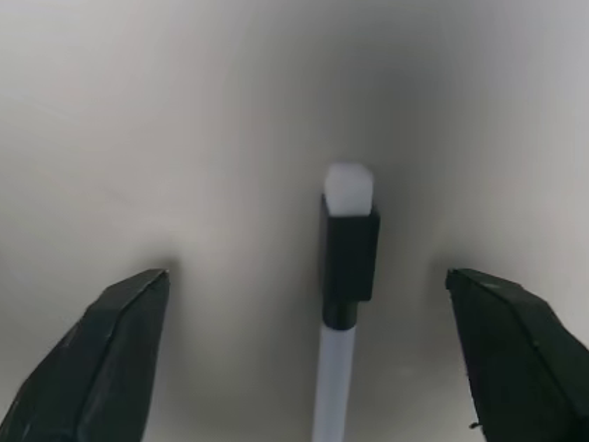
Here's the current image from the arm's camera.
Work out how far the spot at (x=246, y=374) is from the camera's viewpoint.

16.1 centimetres

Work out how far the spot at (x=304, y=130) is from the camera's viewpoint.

12.3 centimetres

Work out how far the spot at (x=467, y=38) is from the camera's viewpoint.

11.6 centimetres

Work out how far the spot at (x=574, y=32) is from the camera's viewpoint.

11.7 centimetres

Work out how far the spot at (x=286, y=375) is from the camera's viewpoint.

16.3 centimetres

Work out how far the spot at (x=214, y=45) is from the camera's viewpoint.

11.2 centimetres

